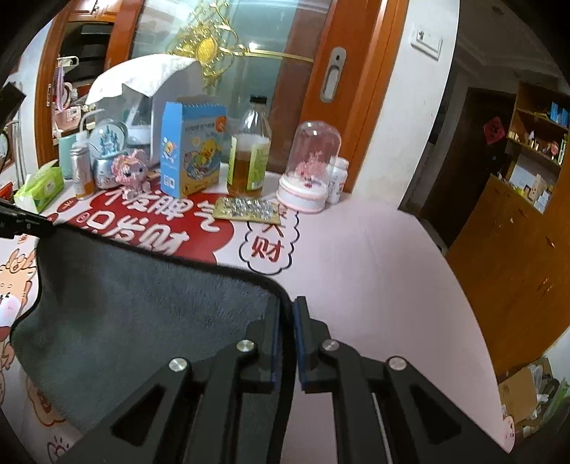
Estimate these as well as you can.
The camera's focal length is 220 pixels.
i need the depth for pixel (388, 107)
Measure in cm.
42.7 centimeters
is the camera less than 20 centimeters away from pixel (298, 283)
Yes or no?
No
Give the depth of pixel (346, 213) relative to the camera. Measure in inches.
18.6 inches
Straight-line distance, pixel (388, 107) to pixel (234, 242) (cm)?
49.6 centimeters
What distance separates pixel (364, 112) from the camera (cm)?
44.5 centimeters
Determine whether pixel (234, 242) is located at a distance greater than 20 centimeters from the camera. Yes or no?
Yes
